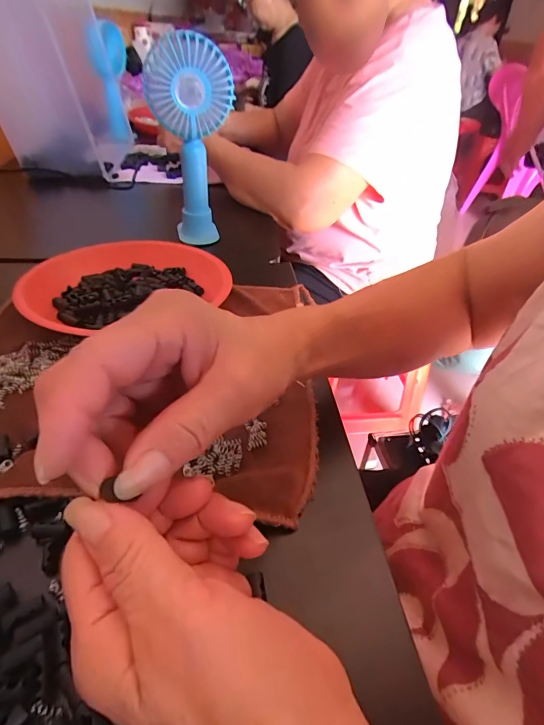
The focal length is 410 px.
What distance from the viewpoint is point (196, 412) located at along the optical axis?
0.165 m

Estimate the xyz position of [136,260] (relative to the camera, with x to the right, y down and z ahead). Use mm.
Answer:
(-154, -115, 463)

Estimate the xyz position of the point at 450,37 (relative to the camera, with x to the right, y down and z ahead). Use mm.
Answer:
(300, -547, 685)

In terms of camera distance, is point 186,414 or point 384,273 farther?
point 384,273

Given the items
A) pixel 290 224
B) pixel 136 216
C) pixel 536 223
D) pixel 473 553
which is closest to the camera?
pixel 473 553

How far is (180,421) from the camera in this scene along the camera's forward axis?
162 millimetres

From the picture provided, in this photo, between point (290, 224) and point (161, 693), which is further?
point (290, 224)

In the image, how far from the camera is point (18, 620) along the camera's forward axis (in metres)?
0.196

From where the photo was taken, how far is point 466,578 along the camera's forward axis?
228mm

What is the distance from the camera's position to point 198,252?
463mm

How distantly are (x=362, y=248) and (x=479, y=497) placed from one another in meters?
0.667

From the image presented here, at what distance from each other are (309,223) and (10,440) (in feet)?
1.665

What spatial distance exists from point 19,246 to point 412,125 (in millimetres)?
805

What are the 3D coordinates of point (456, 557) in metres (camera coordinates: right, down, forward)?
(0.111, 0.118, 0.245)

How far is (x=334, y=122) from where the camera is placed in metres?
0.658

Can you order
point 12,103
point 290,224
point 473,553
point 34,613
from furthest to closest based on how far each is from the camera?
1. point 12,103
2. point 290,224
3. point 473,553
4. point 34,613

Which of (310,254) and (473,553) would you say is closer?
(473,553)

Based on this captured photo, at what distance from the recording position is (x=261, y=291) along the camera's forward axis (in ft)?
1.465

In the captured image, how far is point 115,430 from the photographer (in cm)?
17.9

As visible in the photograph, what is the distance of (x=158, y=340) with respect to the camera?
6.25 inches

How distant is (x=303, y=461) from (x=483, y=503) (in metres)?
0.110

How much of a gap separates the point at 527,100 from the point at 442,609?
1172 millimetres

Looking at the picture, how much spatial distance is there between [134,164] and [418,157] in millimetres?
567
